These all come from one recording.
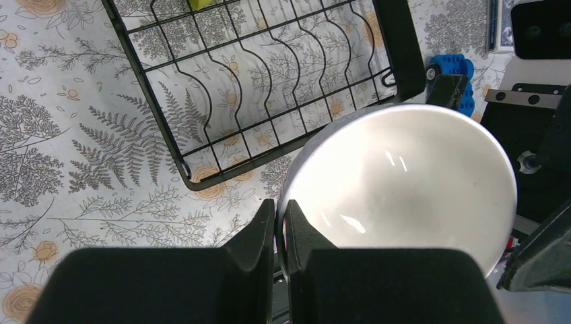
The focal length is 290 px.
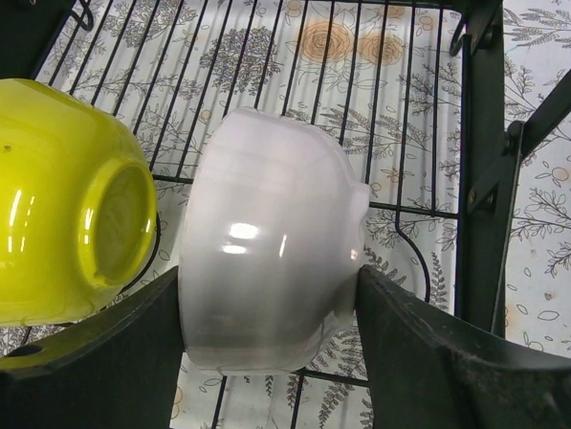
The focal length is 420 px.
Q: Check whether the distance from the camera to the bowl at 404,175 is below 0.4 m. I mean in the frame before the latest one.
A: Yep
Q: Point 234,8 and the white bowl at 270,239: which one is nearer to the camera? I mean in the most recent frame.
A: The white bowl at 270,239
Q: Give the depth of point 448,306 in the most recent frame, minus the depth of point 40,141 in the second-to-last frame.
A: -0.059 m
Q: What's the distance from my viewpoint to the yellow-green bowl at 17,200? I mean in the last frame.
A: 0.139 m
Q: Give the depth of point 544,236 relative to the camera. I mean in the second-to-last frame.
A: 0.121 m
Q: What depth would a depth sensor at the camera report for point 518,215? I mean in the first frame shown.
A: 0.189 m
